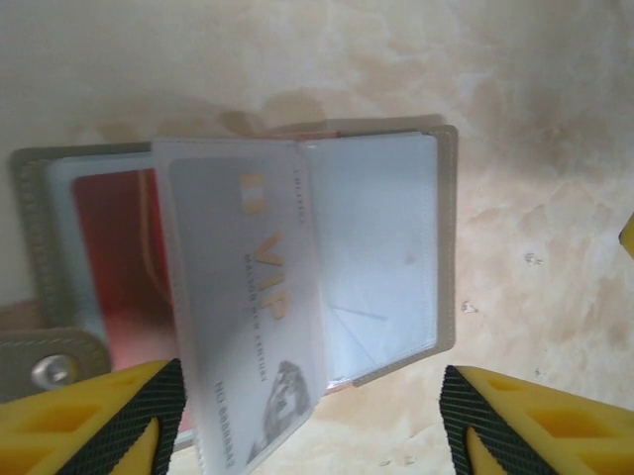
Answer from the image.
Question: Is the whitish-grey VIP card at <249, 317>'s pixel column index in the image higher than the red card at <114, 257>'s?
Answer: Yes.

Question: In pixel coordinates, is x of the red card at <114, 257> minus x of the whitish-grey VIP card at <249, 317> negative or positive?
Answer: Negative.

